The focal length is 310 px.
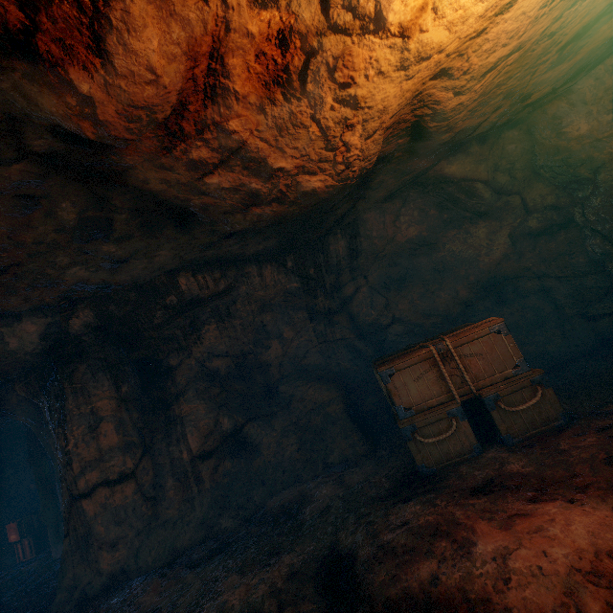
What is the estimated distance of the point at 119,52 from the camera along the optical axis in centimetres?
216

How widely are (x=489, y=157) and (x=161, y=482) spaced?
32.0 feet

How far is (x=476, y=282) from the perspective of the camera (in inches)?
307

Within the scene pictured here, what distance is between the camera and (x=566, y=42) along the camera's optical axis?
13.5 ft

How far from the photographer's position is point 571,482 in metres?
3.21

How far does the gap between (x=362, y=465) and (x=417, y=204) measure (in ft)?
20.2

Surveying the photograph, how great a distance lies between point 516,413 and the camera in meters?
4.50

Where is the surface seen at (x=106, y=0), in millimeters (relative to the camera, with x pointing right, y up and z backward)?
(-1277, 1957, -1960)

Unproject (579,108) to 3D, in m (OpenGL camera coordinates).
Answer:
(4.92, 3.56, -5.52)

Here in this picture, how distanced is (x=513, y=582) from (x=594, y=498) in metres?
1.22

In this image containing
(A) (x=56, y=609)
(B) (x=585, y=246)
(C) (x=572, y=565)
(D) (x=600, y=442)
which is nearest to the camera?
(C) (x=572, y=565)

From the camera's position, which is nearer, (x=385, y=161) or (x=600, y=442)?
(x=600, y=442)

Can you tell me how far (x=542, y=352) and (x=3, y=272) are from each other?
10521mm

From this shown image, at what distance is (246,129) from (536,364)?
310 inches

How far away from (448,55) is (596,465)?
473 centimetres

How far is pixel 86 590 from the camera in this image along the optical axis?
5270mm

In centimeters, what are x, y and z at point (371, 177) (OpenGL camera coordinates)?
(133, 265, -631)

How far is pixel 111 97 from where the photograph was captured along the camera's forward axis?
2340 millimetres

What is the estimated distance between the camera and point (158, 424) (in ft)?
22.8

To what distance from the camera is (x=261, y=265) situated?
7703mm

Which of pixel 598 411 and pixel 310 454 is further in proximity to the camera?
pixel 310 454

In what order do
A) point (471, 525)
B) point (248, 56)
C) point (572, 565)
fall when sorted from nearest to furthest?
point (572, 565)
point (248, 56)
point (471, 525)

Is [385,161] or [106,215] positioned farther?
[385,161]
